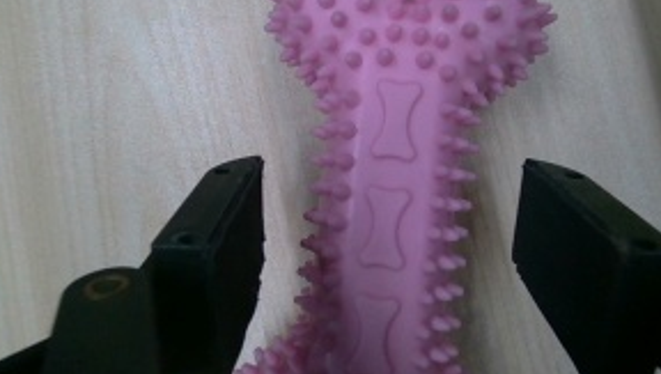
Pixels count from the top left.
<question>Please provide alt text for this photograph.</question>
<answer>A pink spiky bone toy lies on a light wood-grained surface between two black gripper jaws.</answer>
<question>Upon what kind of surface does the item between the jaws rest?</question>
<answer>On a pale, wood-grained surface.</answer>
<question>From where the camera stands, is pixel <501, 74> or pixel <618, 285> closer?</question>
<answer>pixel <618, 285></answer>
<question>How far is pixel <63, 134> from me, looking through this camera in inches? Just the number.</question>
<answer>5.2</answer>
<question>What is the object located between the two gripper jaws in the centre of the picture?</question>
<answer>It is a pink, bone-shaped toy covered in small spikes.</answer>
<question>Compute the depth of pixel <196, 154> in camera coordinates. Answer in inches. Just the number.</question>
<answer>5.1</answer>
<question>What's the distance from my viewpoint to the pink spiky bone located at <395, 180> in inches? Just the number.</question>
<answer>3.9</answer>
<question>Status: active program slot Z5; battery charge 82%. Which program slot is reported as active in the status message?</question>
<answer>The active program slot is Z5.</answer>
